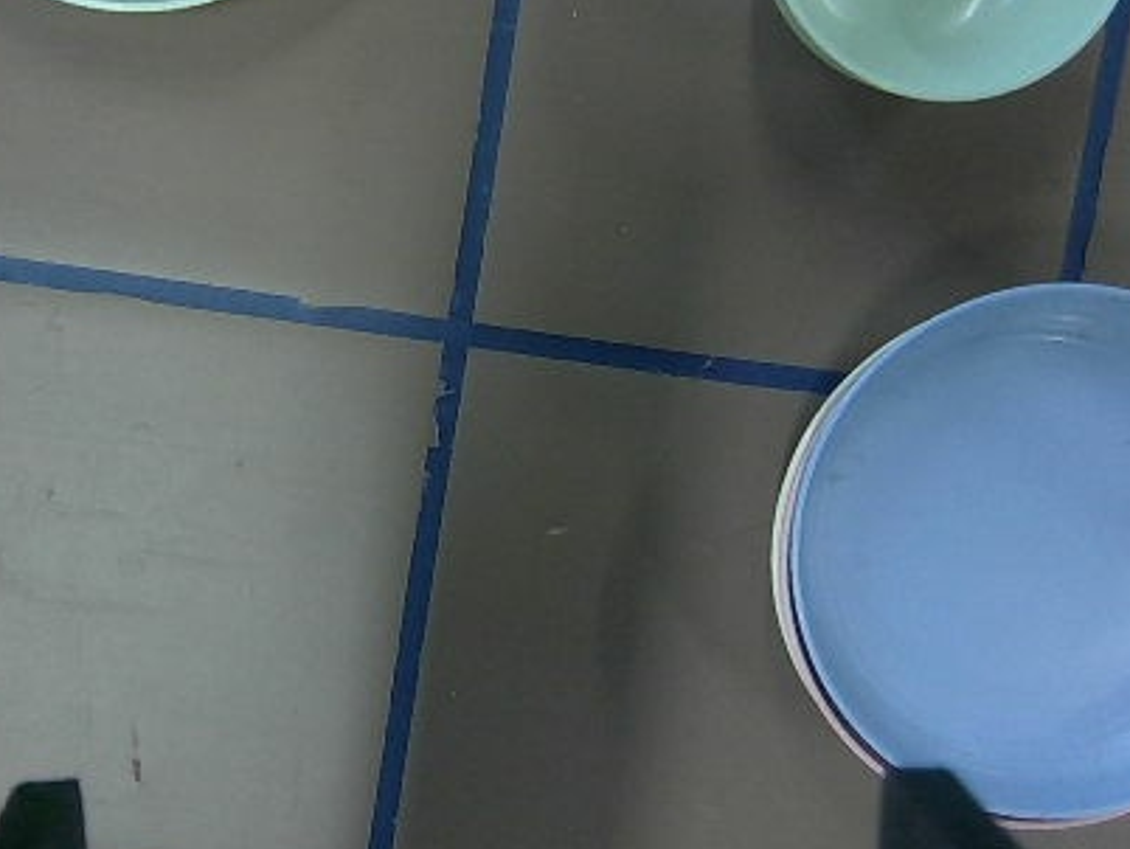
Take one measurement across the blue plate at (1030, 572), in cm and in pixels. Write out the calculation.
Actual span ≈ 20.5 cm
Edge pixels: (1025, 288), (1025, 819)
Span in the image = 819 - 288 = 531 px
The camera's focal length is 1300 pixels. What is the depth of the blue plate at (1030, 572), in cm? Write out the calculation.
Distance = focal length * actual span / span in the image = 1300 * 20.5 / 531 = 50.2 cm
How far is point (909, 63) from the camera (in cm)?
50.2
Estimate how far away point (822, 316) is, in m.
0.525
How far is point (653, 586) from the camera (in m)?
0.531
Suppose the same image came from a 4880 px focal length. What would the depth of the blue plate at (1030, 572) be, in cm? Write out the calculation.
Distance = focal length * actual span / span in the image = 4880 * 20.5 / 531 = 188.4 cm
